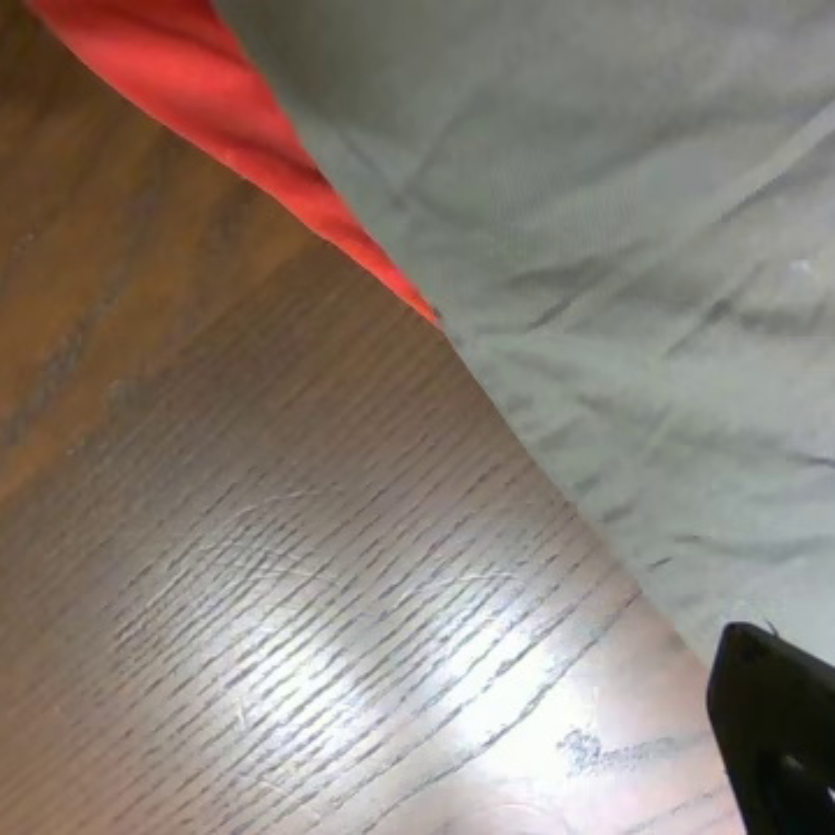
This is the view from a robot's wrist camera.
### Sideways and up-down adjustment to point the claw at the red garment @ <158, 45>? [inches]
You'd go 1.7 inches to the left and 3.0 inches up.

### Left or right: where is the khaki-grey garment @ <720, 205> relative to the jaws?
Should be right.

### Give the along-axis distance from the fingertip plane to the khaki-grey garment @ <720, 205>. [inches]
The khaki-grey garment @ <720, 205> is 5.0 inches ahead.

### How far ahead along the tool axis is the red garment @ <158, 45> from the TCP? [inches]
Close to 5.1 inches.

### Where does the khaki-grey garment @ <720, 205> lie vertically with respect to the gripper's line of approach, according to the wrist camera? [inches]
Nudge it 1.6 inches up.

